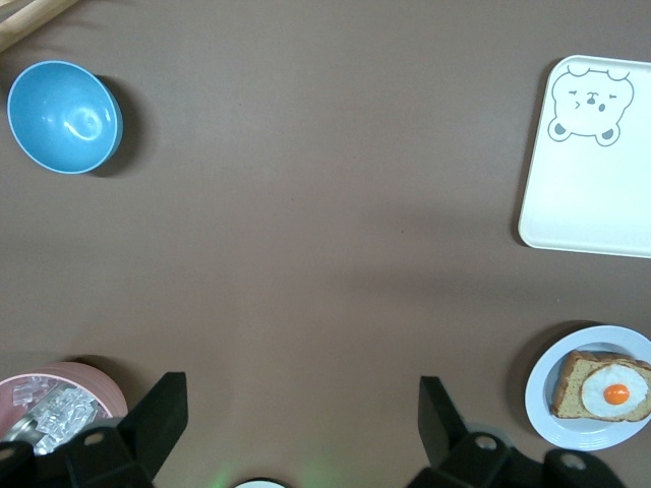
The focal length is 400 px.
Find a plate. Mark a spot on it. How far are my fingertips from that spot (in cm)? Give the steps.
Where the fingertips would meet: pixel (303, 397), depth ≈ 16.4 cm
Plate: pixel (586, 203), depth ≈ 57.7 cm
Forward = object depth − fingertip depth = 57.7 − 16.4 = 41.3 cm
Right of the fingertips ≈ 39.0 cm
Down from the fingertips ≈ -12.8 cm
Straight-line distance = √(forward² + right² + down²) = √(41.3² + 39.0² + (-12.8)²) = 58.2 cm
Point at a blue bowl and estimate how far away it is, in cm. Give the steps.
Location: (64, 114)
Opposite edges: (27, 153), (99, 81)
Size in pixels = √((99 − 27)² + (153 − 81)²) = 102 px
Actual size ≈ 13.4 cm
Distance from the camera = focal length × actual size / size in pixels = 400 × 13.4 / 102 = 52.5 cm
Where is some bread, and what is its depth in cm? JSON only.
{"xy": [582, 365], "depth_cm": 58.5}
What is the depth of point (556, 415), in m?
0.61
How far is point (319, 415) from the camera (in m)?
0.65
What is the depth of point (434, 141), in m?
0.55
